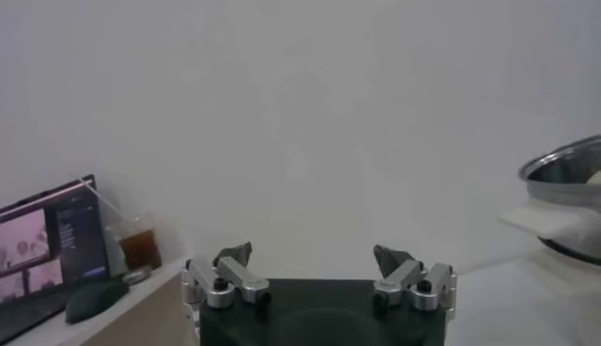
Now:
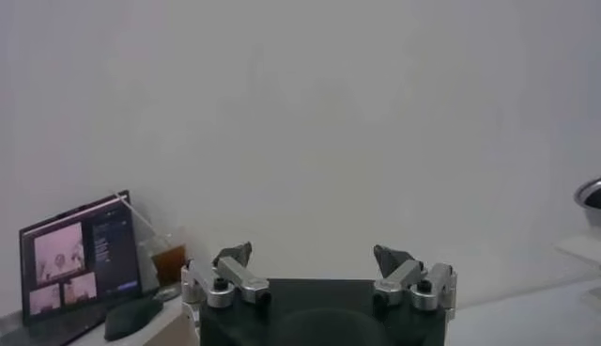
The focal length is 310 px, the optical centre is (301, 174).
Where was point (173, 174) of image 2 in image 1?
[140, 158]
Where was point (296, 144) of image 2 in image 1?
[264, 126]
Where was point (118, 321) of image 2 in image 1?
[80, 303]
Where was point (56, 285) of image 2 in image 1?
[19, 273]
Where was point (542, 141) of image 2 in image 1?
[498, 123]
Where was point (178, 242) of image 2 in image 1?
[147, 226]
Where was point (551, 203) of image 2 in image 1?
[506, 182]
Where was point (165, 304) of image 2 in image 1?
[132, 287]
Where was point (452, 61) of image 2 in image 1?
[415, 44]
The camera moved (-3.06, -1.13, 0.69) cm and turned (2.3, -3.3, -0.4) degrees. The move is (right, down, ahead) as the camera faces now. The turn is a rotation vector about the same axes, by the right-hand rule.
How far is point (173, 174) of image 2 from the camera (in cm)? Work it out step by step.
In image 1: (140, 158)
Lens distortion: small
With the camera's turn undone = (140, 158) rotated by (-2.3, 3.3, 0.4) degrees = (162, 170)
Parallax in x = 162 - 173 = -11 px
Pixels from centre = 162 - 301 = -139 px
Depth = (focal length × move right - pixels from centre × move ahead) / parallax = (310 × (-3.06) - (-139) × 0.69) / (-11) = (-948.6 - (-95.91)) / (-11) = -852.69 / (-11) = 77.5 cm
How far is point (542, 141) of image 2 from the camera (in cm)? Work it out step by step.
In image 1: (498, 123)
Lens distortion: small
With the camera's turn undone = (498, 123) rotated by (-2.3, 3.3, 0.4) degrees = (523, 135)
Parallax in x = 523 - 542 = -19 px
Pixels from centre = 523 - 301 = 222 px
Depth = (focal length × move right - pixels from centre × move ahead) / parallax = (310 × (-3.06) - 222 × 0.69) / (-19) = (-948.6 - 153.18) / (-19) = -1101.78 / (-19) = 58.0 cm
